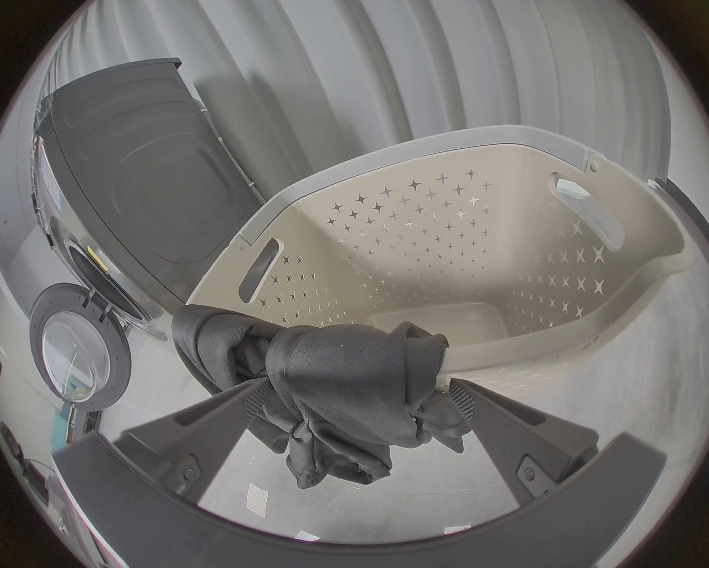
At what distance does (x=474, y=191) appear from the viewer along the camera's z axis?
0.232 meters

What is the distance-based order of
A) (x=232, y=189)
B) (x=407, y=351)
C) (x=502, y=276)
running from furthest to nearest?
(x=232, y=189)
(x=502, y=276)
(x=407, y=351)

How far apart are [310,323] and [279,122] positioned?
595 millimetres

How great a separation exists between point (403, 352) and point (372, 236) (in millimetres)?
271

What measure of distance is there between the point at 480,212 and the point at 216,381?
14.13 inches

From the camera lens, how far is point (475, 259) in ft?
1.038

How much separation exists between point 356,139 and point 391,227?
438mm

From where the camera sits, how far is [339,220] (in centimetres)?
31.0

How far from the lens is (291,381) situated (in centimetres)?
9.1

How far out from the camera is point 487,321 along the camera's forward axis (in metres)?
0.361

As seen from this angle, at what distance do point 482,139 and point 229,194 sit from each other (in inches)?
20.39

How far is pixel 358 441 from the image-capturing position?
0.112 meters

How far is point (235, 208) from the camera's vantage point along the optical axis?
41.0cm

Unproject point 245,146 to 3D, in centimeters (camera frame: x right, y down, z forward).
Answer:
(-34.8, -43.1, 47.3)

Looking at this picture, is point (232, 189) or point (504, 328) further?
point (232, 189)

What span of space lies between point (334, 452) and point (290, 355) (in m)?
0.088

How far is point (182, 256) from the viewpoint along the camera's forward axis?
274 millimetres

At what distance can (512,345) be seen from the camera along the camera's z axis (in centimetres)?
6.9

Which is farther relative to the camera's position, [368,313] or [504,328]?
[368,313]

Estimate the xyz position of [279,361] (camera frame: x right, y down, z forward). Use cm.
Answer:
(-4.1, 4.2, 9.5)

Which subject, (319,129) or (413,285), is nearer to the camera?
(413,285)

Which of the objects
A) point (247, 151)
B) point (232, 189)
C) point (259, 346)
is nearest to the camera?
point (259, 346)

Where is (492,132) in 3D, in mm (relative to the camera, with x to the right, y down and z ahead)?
(172, -190, 170)
